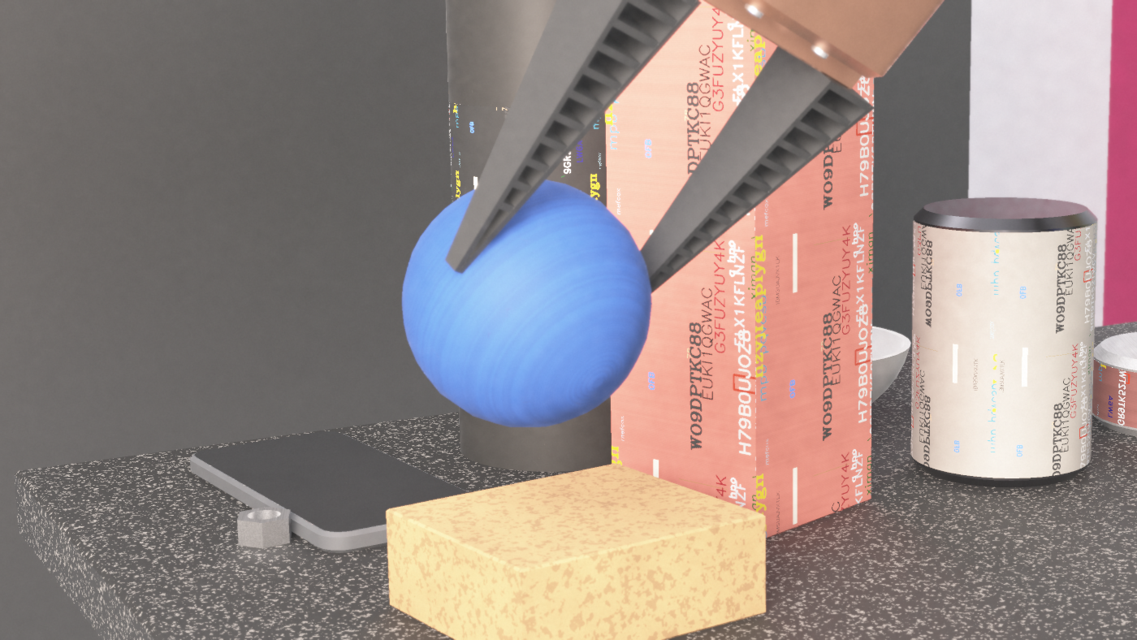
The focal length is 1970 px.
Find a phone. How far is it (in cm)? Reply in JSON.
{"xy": [322, 485], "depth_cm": 79.6}
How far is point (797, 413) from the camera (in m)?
0.74
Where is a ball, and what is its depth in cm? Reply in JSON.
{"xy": [530, 310], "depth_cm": 49.5}
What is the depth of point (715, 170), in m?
0.54
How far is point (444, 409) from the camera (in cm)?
116.0
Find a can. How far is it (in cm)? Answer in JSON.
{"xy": [1003, 340], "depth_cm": 78.5}
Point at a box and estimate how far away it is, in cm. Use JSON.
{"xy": [577, 560], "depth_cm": 60.9}
